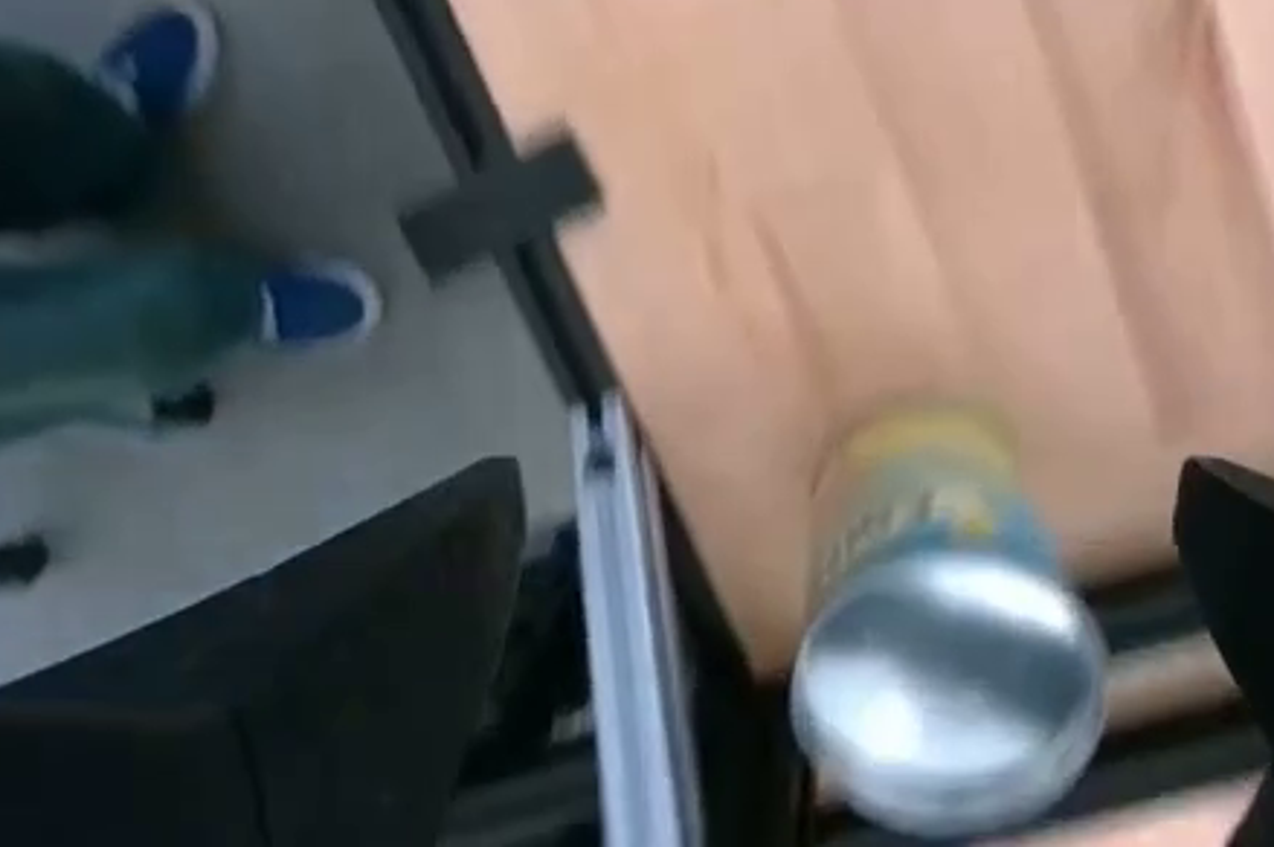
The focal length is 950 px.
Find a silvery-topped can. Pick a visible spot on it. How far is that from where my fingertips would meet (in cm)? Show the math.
Where the fingertips would meet: at (865, 493), depth: about 10.9 cm
Silvery-topped can: at (944, 630), depth: about 19.8 cm
Ahead = object depth - fingertip depth = 19.8 - 10.9 = 8.9 cm
Right of the fingertips: about 2.5 cm
Down from the fingertips: about 4.4 cm
Distance = sqrt(ahead^2 + right^2 + down^2) = sqrt(8.9^2 + 2.5^2 + 4.4^2) = 10.2 cm
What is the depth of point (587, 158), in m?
0.278
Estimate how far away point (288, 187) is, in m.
1.197
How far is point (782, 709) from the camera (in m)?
0.311
